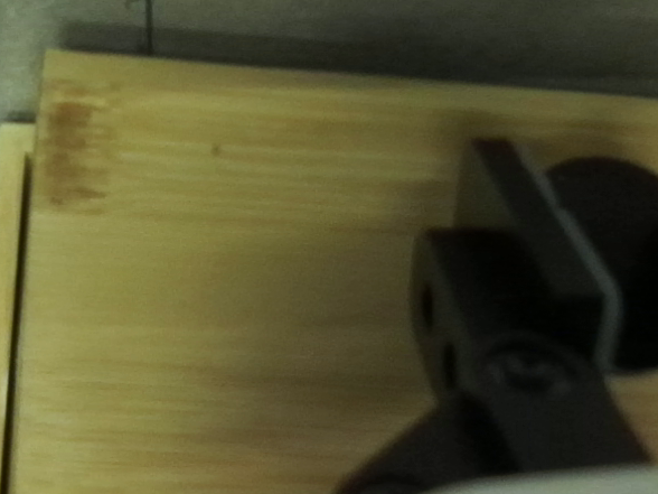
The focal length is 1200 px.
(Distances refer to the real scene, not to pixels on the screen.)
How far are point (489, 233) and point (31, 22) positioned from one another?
0.087 meters

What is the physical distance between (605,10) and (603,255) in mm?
50

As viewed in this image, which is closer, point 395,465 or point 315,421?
point 395,465

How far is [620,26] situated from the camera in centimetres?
20.2

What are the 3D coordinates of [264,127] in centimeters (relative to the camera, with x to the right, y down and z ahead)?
(-1.0, -1.9, 18.6)

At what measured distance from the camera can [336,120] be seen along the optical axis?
0.621 feet

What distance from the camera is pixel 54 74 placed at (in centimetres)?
18.2

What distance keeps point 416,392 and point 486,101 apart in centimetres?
4.9

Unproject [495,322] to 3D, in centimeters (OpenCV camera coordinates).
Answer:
(1.7, 0.8, 13.1)

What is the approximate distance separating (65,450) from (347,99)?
0.070m

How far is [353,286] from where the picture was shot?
181 mm

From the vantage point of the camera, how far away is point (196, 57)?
205 millimetres

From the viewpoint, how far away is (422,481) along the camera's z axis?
0.109 m

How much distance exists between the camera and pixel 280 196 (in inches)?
7.21

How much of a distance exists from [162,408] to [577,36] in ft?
0.307

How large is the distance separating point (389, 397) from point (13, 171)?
0.072 m

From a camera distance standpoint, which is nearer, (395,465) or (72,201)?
(395,465)

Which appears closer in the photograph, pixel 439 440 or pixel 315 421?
pixel 439 440

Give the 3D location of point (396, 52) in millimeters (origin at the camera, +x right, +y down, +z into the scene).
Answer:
(11, -33, 206)

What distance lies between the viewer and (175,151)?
0.182m

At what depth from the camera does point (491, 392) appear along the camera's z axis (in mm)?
115
